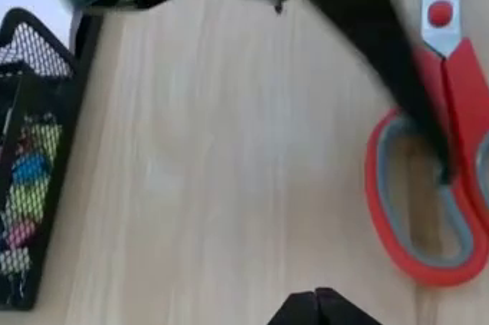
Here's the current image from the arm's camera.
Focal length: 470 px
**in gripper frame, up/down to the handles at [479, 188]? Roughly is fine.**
Up by 1 centimetre.

